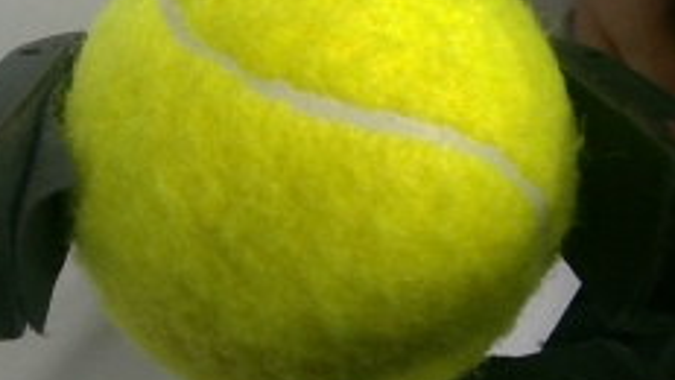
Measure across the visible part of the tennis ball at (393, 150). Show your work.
Physical span ~ 5.2 cm
Edges: (81, 178), (576, 134)
Span in the image = sqrt((576 - 81)**2 + (178 - 134)**2) = 497 px
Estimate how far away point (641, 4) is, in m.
0.155
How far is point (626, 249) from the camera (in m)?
0.067
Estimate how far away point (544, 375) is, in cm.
10.5
